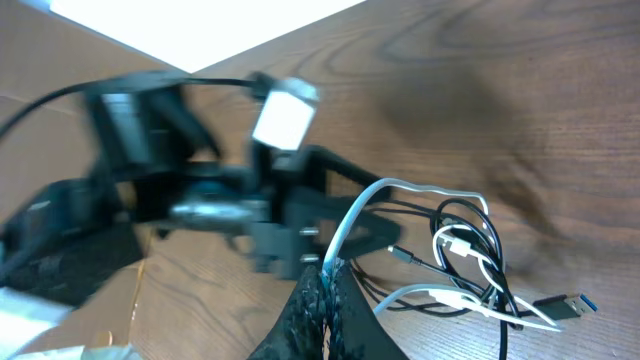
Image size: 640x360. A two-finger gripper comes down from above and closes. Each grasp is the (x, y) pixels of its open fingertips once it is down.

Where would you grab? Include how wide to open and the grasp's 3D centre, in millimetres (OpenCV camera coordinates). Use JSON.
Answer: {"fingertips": [[543, 284], [586, 331]], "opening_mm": 43, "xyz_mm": [212, 111, 276]}

